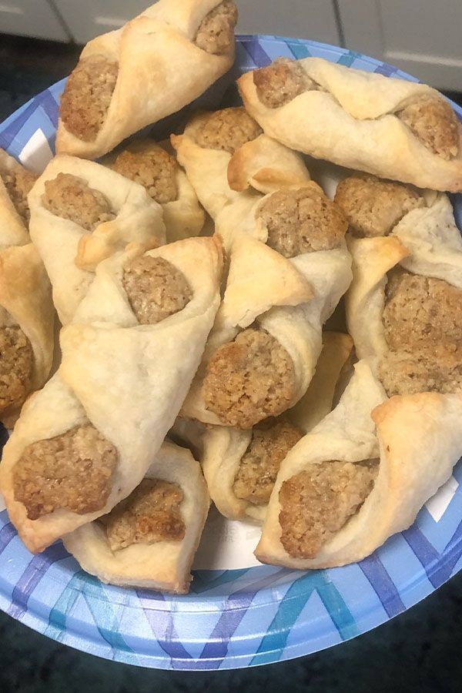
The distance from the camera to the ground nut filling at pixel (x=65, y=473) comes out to 30.4cm.
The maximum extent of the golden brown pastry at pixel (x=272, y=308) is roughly 7.9cm.
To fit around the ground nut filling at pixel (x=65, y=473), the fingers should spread 3.3cm.
